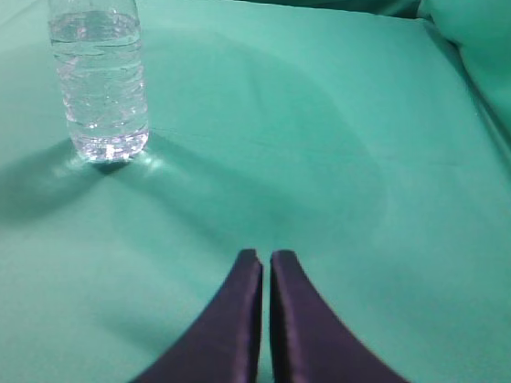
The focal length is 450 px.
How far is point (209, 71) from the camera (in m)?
0.49
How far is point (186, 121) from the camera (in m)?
0.41
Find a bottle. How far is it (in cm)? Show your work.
Pixel: (93, 22)
Endpoints: (54, 55), (140, 48)
Size in pixels = √((140 − 54)² + (55 − 48)²) = 86 px
Physical size ≈ 5.5 cm
Distance from the camera = focal length × physical size / size in pixels = 450 × 5.5 / 86 = 28.8 cm
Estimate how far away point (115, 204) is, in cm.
32.1
